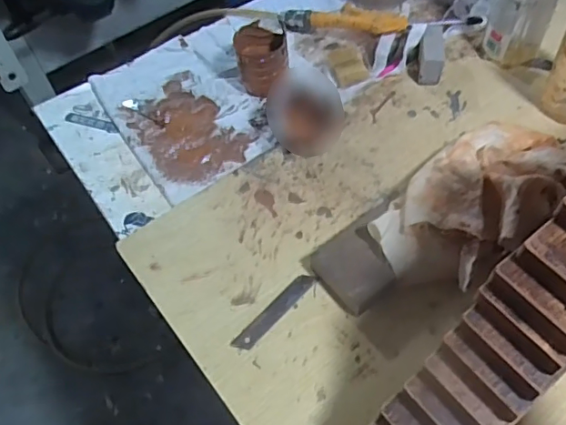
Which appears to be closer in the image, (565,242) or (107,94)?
(565,242)

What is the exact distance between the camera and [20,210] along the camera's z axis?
5.382 ft

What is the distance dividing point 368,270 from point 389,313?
0.045 metres

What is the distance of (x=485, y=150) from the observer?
0.529m

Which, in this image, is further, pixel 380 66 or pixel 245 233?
pixel 380 66

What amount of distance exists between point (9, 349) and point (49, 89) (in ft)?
2.364

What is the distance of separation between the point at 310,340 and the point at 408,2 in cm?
55.1

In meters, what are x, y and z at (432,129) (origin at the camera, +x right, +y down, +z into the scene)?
(0.174, -0.096, 0.626)

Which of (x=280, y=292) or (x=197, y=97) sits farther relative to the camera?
(x=197, y=97)

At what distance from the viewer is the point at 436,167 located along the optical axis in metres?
0.523

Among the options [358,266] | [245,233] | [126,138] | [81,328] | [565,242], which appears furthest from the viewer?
[81,328]

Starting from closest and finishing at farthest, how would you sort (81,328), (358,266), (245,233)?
(358,266), (245,233), (81,328)

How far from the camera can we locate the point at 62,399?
1.355 m

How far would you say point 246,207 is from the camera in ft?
1.882

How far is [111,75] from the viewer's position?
71.9cm

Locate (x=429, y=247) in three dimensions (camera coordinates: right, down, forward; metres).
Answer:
(0.135, 0.032, 0.494)

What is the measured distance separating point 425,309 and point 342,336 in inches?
3.15

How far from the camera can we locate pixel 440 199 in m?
0.508

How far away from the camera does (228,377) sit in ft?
1.550

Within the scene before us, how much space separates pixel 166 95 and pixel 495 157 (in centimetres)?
40.6

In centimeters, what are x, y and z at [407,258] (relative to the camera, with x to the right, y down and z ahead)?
(11.3, 4.2, 49.3)

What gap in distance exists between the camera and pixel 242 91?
2.274 feet

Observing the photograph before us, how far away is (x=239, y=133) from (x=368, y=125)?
0.154 m
